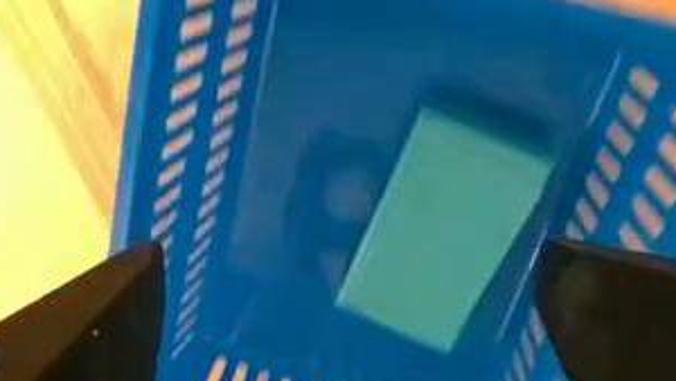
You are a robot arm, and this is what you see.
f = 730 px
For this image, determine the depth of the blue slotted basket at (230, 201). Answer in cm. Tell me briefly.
The blue slotted basket at (230, 201) sits about 20.9 cm away.

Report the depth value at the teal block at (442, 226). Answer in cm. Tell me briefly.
I'd say 18.4 cm.

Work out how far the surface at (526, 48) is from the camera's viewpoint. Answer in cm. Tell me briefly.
The surface at (526, 48) sits about 18.1 cm away.

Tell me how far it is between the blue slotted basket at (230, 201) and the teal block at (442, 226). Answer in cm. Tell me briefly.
Close to 6.2 cm.

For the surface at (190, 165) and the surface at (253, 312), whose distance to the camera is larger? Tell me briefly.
The more distant is the surface at (253, 312).

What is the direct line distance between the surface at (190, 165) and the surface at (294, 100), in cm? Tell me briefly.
It comes to 3.7 cm.

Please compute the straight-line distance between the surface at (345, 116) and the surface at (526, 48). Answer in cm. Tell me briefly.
4.9 cm

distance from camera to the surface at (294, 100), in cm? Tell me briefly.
Looks like 19.7 cm.

